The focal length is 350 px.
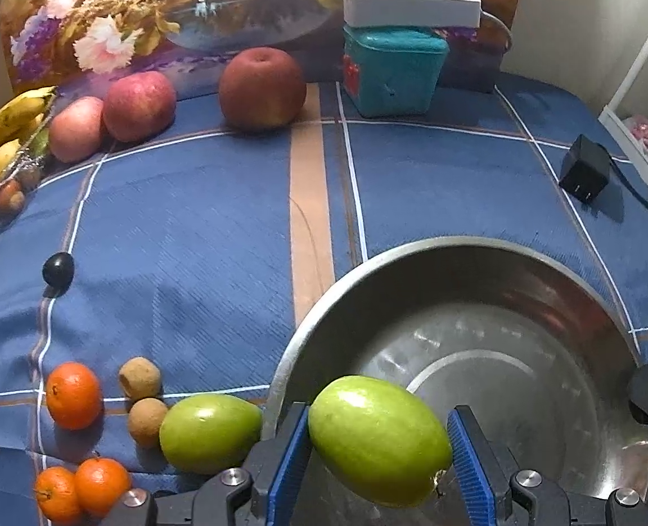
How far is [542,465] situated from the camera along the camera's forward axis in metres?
0.146

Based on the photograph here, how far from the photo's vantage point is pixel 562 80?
1.299ft

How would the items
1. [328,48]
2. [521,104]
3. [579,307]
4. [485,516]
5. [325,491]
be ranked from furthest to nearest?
[521,104]
[328,48]
[579,307]
[325,491]
[485,516]

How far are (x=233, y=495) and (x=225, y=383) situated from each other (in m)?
0.117

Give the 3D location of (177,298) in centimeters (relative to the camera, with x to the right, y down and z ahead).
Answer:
(-9.3, 1.9, 20.3)

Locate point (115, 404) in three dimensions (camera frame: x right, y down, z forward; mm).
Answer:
(-132, 78, 171)

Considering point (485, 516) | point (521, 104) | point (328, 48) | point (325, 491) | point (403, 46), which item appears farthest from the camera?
point (521, 104)

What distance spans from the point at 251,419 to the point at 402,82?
28.5 centimetres

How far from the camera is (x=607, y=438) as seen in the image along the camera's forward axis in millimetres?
144

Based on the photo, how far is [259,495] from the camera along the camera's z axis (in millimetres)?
65

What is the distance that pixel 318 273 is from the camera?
0.687 feet

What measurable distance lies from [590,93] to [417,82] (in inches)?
15.67

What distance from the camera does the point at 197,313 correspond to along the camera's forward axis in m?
0.197

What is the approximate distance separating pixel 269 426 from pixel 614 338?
0.214 m

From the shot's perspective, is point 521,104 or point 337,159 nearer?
point 337,159

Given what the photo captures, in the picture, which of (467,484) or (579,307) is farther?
(579,307)

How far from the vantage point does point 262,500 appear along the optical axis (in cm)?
6.4

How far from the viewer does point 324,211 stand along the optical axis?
0.235 metres

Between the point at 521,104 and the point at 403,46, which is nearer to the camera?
the point at 403,46

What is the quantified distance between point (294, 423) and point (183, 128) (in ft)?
1.001

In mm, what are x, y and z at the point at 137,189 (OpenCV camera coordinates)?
(-159, -68, 259)

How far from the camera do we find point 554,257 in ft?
0.720

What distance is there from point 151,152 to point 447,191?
262 mm
